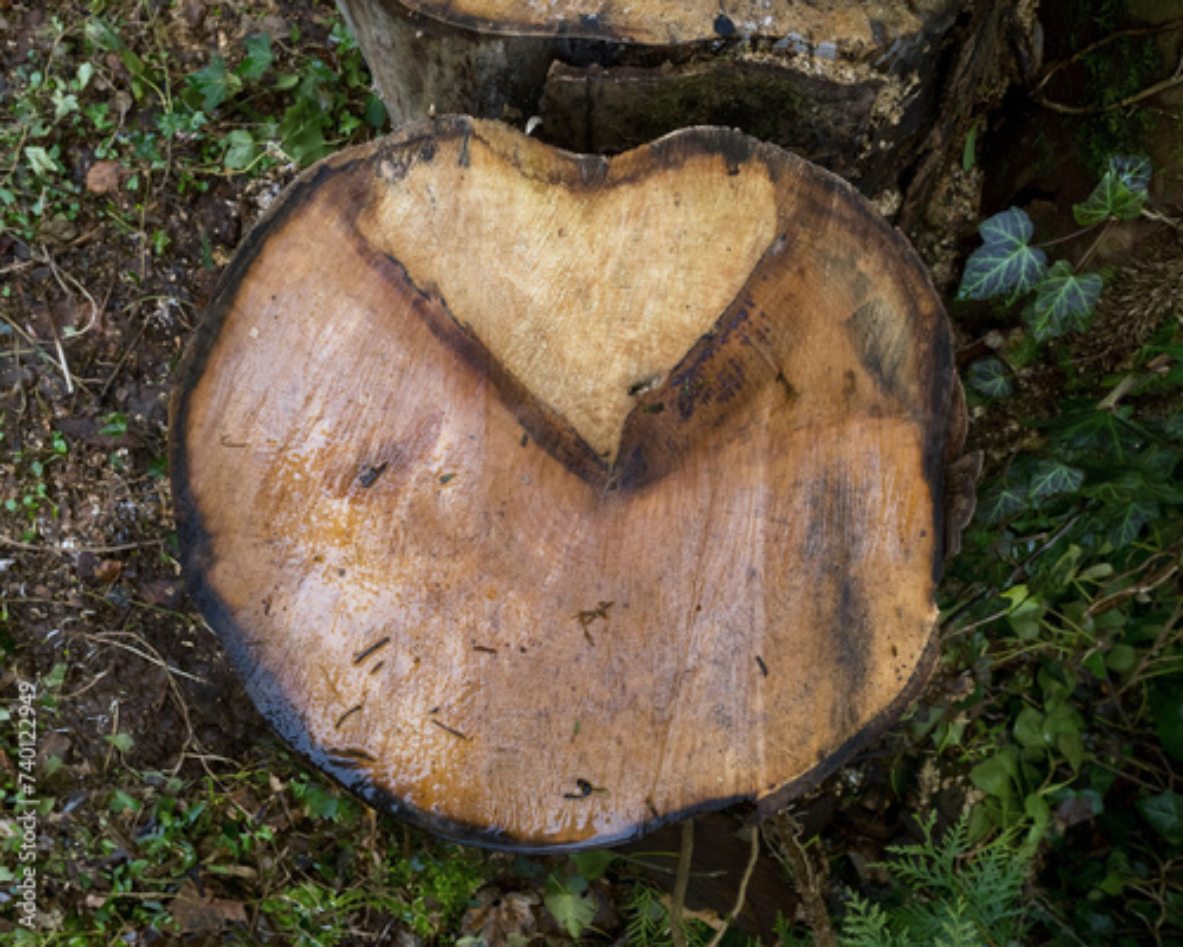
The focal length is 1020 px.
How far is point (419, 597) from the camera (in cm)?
47.8
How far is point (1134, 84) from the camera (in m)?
0.59
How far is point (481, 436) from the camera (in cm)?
48.6
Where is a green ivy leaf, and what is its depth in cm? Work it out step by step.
Location: (1004, 259)
Edge pixels: (980, 297), (1028, 216)
Size in the image = √((1028 - 980)² + (297 - 216)²) = 94 px
Real size ≈ 5.4 cm
Depth = focal length × real size / size in the image = 1020 × 5.4 / 94 = 58.6 cm
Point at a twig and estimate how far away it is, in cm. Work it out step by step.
Location: (150, 659)
Edge pixels: (86, 635), (207, 683)
Size in the image = √((207 - 86)² + (683 - 635)²) = 130 px
Real size ≈ 9.5 cm
Depth = focal length × real size / size in the image = 1020 × 9.5 / 130 = 74.5 cm
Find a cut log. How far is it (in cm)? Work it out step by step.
Location: (569, 474)
Edge pixels: (178, 460), (938, 495)
Size in the image = √((938 - 178)² + (495 - 460)²) = 761 px
Real size ≈ 35.6 cm
Depth = focal length × real size / size in the image = 1020 × 35.6 / 761 = 47.7 cm
